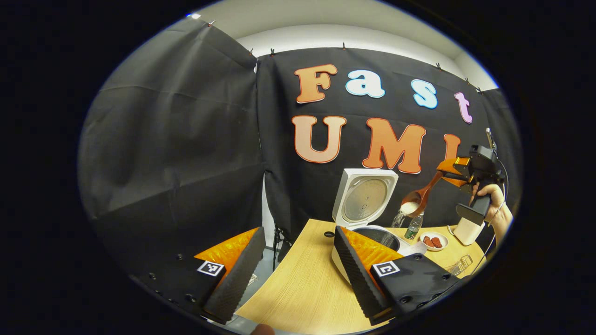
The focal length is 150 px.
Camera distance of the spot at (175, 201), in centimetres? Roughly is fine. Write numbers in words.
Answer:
forty centimetres
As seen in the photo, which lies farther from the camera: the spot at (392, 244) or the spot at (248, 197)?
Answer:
the spot at (248, 197)
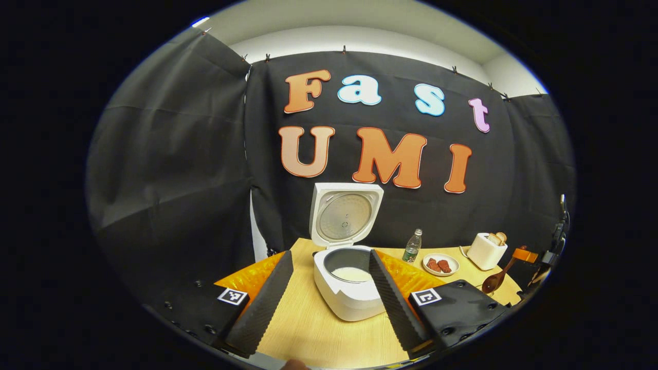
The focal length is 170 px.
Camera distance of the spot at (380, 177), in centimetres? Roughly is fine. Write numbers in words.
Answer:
seventy-eight centimetres
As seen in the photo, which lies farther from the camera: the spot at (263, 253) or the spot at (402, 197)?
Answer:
the spot at (263, 253)
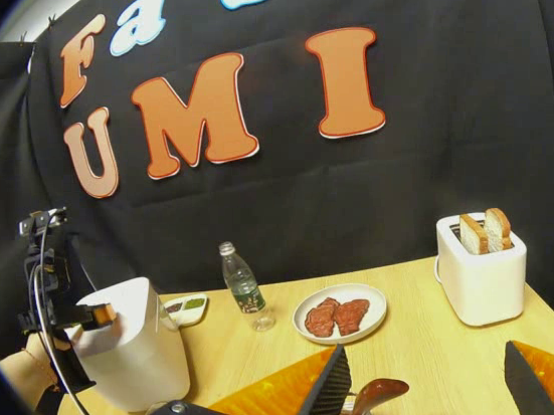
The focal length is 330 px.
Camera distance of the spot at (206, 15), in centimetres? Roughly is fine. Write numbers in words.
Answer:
seventy-five centimetres
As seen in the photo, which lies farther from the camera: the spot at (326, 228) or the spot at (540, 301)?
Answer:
the spot at (326, 228)
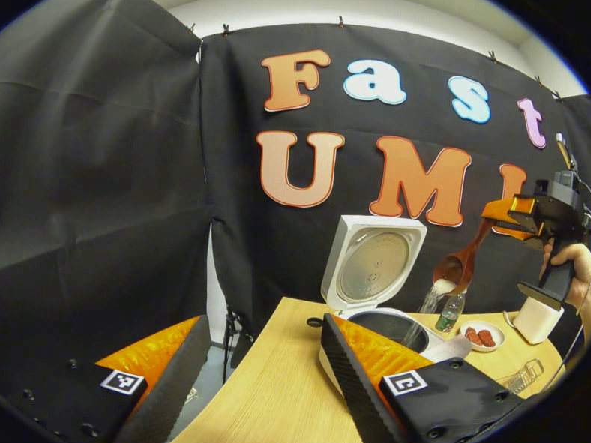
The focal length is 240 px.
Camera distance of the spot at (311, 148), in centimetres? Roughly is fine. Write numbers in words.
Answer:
eighty-four centimetres
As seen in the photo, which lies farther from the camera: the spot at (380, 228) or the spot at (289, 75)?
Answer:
the spot at (289, 75)
